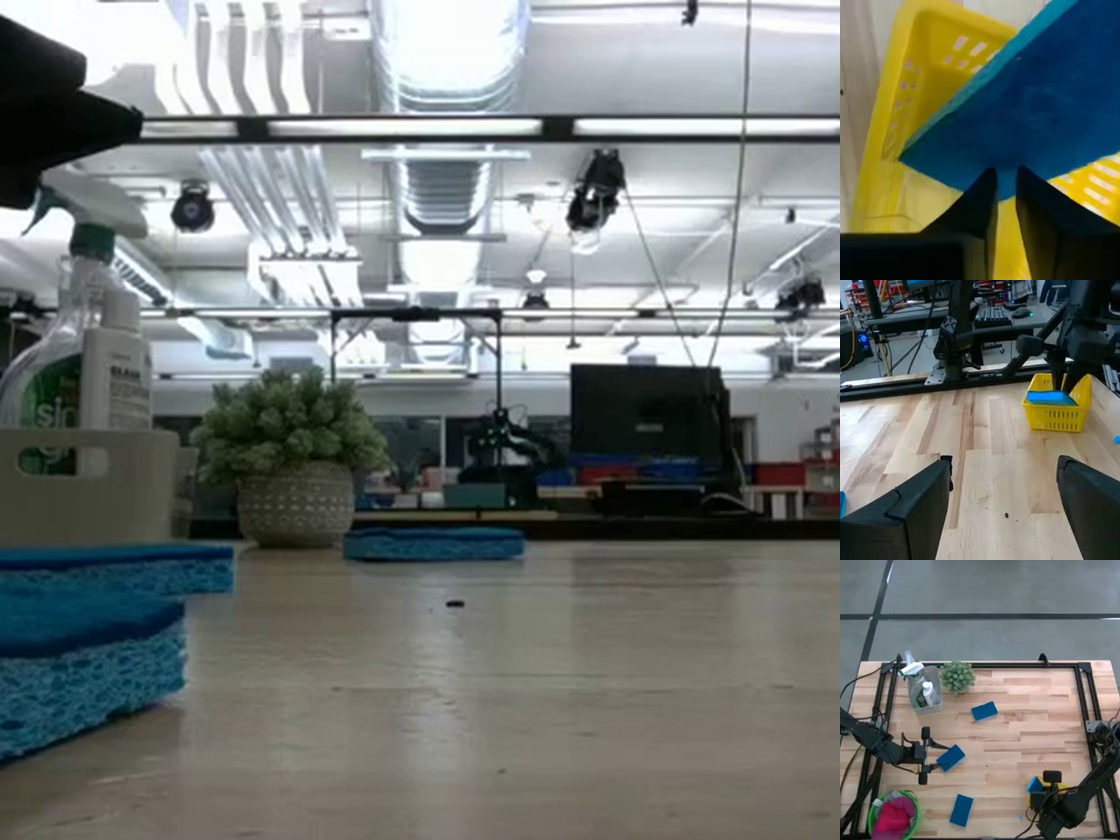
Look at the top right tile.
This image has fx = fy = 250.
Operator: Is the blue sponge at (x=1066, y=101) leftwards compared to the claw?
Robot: no
